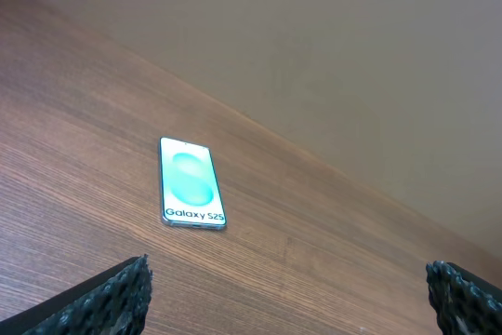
Exercise: find the lateral displacement from the fingertips to the phone.

It's 119 mm left.

